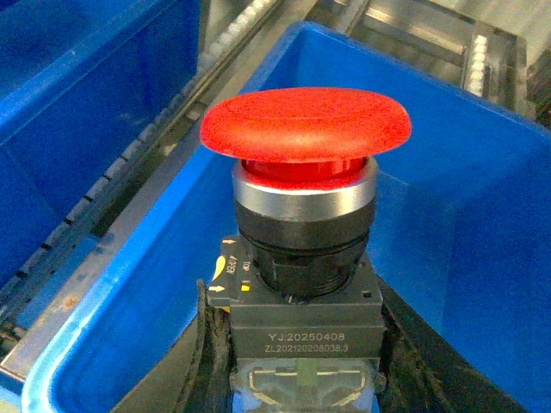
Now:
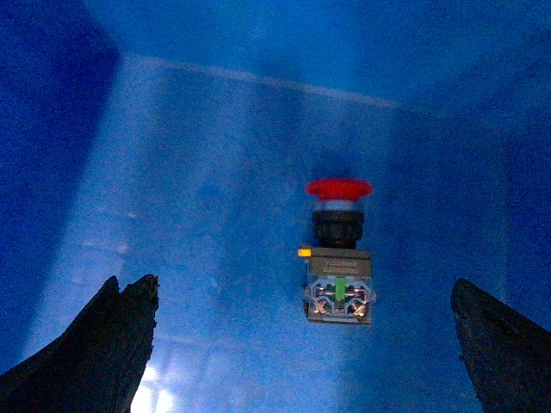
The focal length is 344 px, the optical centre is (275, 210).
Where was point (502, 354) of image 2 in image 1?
on the gripper
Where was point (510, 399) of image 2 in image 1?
on the gripper
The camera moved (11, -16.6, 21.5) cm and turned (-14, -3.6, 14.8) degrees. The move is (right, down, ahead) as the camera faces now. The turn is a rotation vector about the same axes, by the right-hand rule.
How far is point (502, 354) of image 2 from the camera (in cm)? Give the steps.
In image 1: it moves with the camera, so can't triangulate
Estimated depth ≈ 8.0 cm
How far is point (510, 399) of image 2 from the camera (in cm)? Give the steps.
In image 1: it moves with the camera, so can't triangulate
Estimated depth ≈ 7.9 cm
